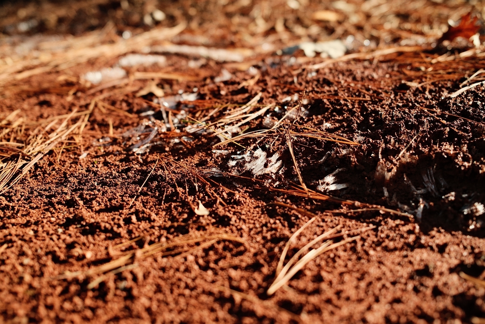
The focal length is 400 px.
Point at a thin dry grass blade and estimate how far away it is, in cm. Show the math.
Location: (289, 244)
Opposite edges: (276, 273), (314, 217)
Size in the image = sqrt((314 - 276)^2 + (273 - 217)^2) = 68 px
Actual size: about 4.1 cm
Depth = focal length * actual size / size in the image = 400 * 4.1 / 68 = 24.1 cm
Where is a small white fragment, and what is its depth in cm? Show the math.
Location: (324, 48)
Opposite edges: (300, 47), (346, 48)
Size in the image = sqrt((346 - 300)^2 + (48 - 47)^2) = 46 px
Actual size: about 4.9 cm
Depth = focal length * actual size / size in the image = 400 * 4.9 / 46 = 42.6 cm
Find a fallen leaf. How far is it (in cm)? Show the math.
Location: (462, 29)
Opposite edges: (440, 41), (476, 21)
Size in the image = sqrt((476 - 440)^2 + (41 - 21)^2) = 41 px
Actual size: about 4.0 cm
Depth = focal length * actual size / size in the image = 400 * 4.0 / 41 = 39.0 cm
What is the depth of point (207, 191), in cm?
27.7
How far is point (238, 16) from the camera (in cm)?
57.3
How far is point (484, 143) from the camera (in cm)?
26.4
